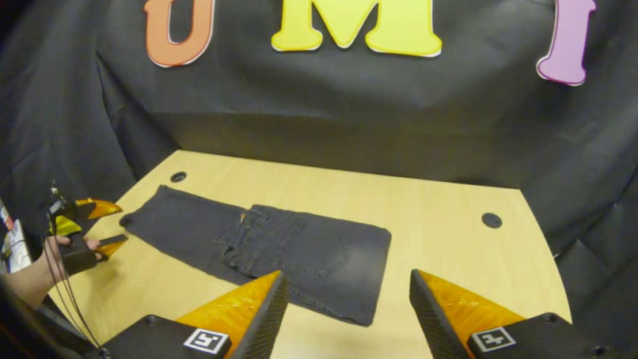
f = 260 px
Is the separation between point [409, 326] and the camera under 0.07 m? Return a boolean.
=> false
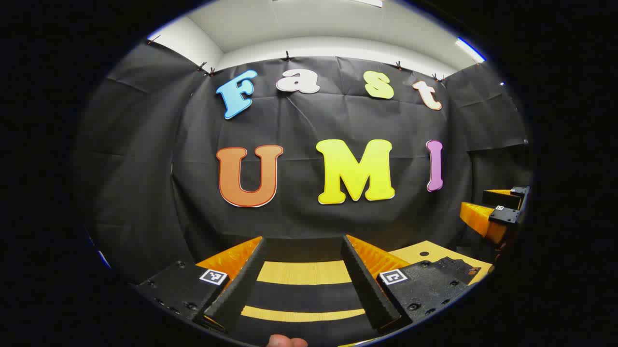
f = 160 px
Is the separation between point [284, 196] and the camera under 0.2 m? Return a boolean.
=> false
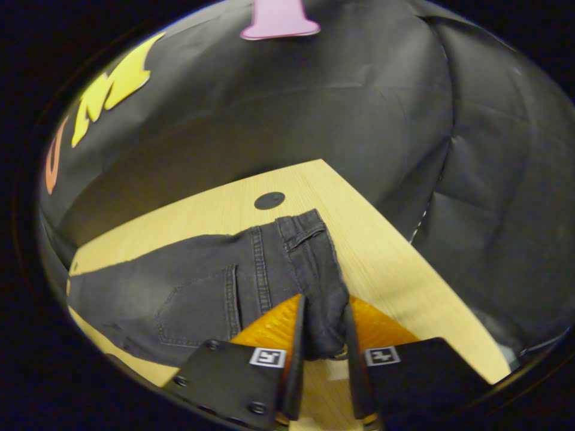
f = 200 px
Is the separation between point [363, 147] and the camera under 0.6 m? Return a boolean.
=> true
